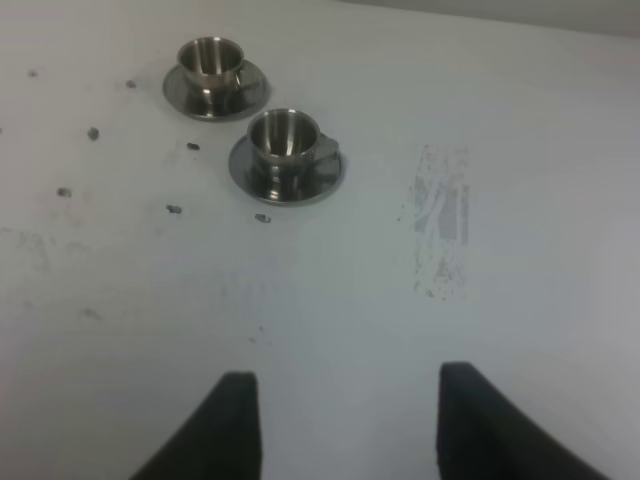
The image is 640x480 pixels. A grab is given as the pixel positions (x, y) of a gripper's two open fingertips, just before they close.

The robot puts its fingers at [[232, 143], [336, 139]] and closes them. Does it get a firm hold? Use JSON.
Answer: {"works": true}

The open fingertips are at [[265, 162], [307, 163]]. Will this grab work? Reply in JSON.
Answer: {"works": false, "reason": "too_narrow"}

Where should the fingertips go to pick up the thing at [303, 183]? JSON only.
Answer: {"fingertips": [[232, 161], [340, 164]]}

